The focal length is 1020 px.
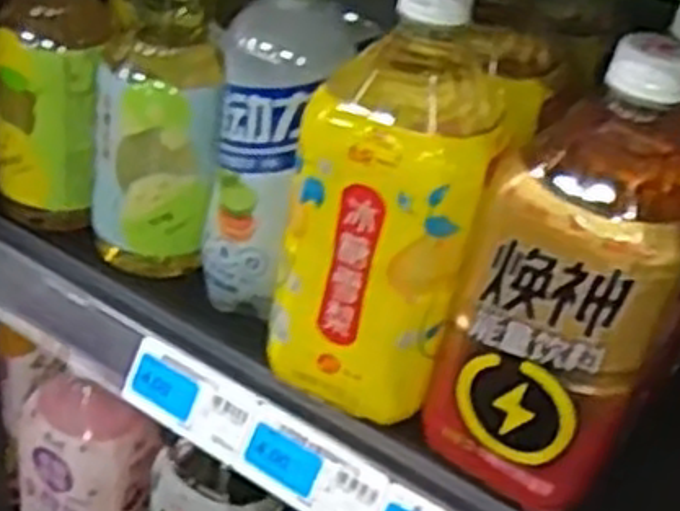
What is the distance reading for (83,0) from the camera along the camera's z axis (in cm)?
56.2

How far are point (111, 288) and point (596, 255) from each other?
0.308 metres

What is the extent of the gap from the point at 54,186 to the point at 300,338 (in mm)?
190

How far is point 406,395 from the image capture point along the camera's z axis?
1.679 feet

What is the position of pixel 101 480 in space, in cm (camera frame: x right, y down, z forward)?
(-16.5, 15.6, 69.1)

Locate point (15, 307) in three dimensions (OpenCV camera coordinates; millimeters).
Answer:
(-200, 32, 612)

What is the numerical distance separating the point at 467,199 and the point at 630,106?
0.250 feet

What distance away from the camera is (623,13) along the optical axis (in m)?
0.549

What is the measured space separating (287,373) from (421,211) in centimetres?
12.7

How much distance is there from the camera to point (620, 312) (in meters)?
0.420

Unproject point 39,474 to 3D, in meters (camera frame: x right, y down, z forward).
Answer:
(-0.214, 0.156, 0.709)

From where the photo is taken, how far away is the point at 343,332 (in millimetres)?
498

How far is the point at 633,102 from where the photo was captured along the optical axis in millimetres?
416

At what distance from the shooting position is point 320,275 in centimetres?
48.9

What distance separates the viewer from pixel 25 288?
0.612 m

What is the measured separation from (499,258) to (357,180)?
0.230ft

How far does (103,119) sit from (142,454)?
0.261 metres

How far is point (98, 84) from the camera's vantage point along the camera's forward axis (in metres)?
0.546
